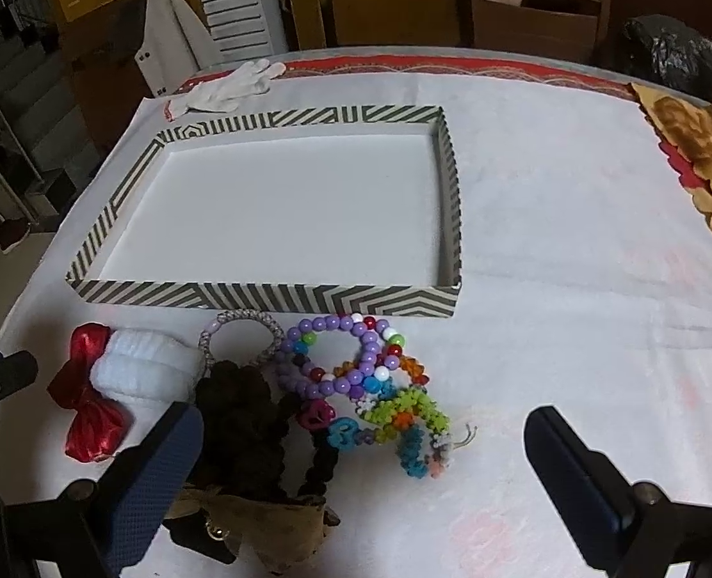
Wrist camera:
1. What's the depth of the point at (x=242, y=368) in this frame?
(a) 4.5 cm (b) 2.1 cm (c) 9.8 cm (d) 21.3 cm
d
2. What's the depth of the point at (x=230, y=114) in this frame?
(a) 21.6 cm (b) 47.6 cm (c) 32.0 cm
b
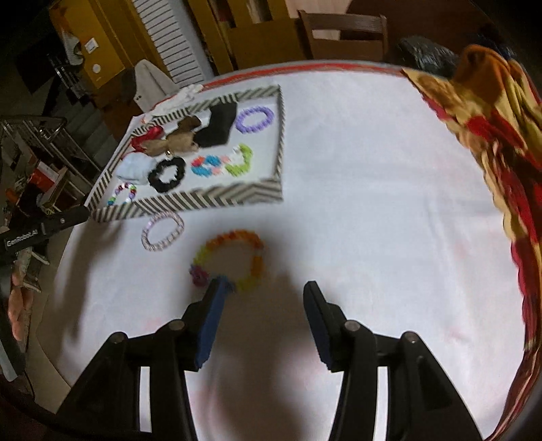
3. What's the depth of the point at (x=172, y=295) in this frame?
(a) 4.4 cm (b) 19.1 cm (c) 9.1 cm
b
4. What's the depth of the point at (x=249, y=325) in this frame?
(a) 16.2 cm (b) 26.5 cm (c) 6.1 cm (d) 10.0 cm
a
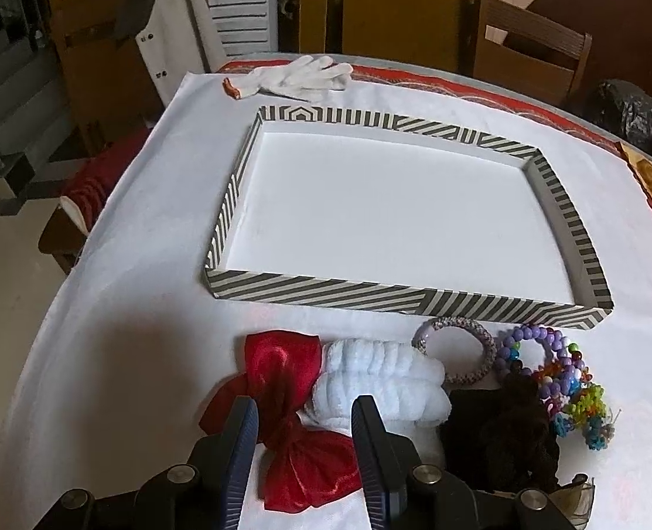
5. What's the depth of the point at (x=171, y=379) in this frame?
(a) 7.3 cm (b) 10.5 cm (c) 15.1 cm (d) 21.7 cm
d
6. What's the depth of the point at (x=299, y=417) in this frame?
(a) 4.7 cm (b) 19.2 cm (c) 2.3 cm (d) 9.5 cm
b
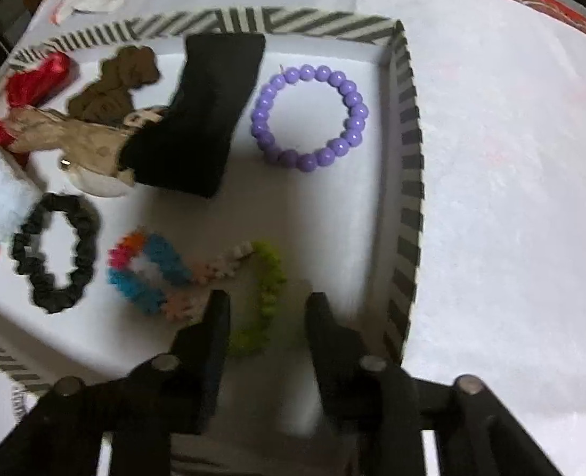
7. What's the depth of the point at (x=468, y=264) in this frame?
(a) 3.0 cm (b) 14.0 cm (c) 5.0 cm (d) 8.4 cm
b
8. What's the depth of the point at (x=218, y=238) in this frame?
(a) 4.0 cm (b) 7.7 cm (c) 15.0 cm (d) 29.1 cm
c
